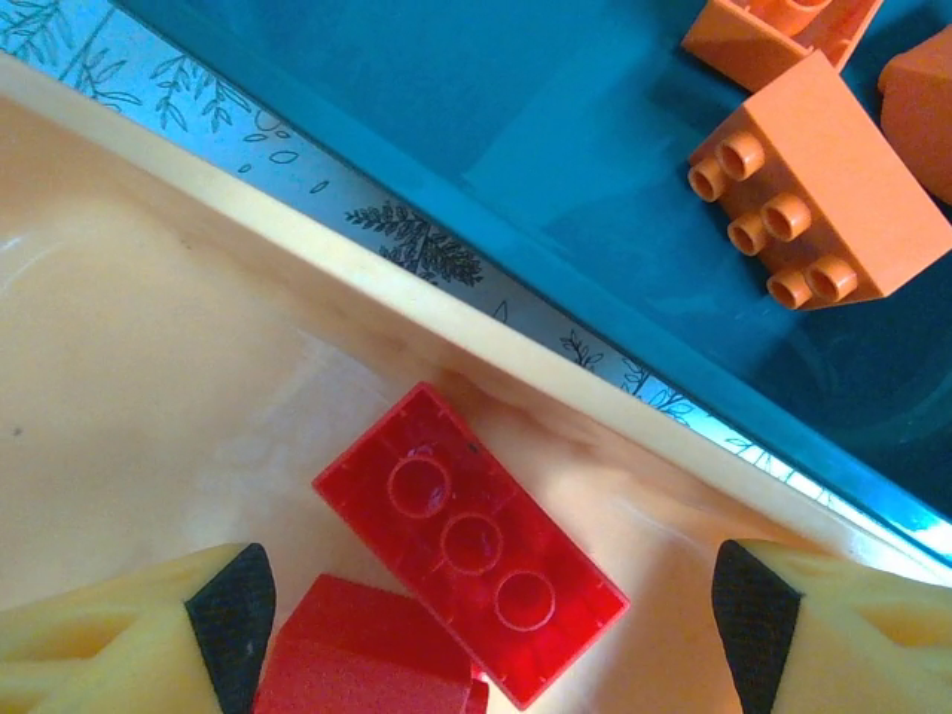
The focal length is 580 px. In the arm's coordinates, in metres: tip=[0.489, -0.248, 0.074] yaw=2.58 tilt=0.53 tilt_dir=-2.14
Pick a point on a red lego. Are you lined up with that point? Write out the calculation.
Red lego: pixel (469, 543)
Going straight down, the gripper lands at: (491, 536)
Gap right in the picture ~ -0.005 m
Gap up in the picture ~ -0.002 m
Picture right, in the arm's axes = (cos(yaw), sin(yaw)) = (cos(2.58), sin(2.58)) = (-0.846, 0.533)
Picture up, in the arm's axes = (-sin(yaw), cos(yaw)) = (-0.533, -0.846)
Move = gap right * picture right + gap up * picture up = -0.005 * (-0.846, 0.533) + (-0.002) * (-0.533, -0.846) = (0.005, -0.001) m
Target = tip + move = (0.489, -0.248) + (0.005, -0.001) = (0.494, -0.249) m
Length of the move = sqrt(0.005**2 + (-0.001)**2) = 0.005 m
Lined up (within 0.02 m)? 0.005 < 0.02, so yes
